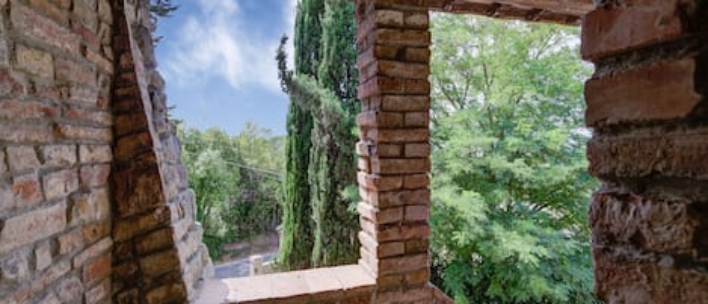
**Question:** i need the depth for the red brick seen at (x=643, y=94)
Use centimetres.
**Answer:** 83.1

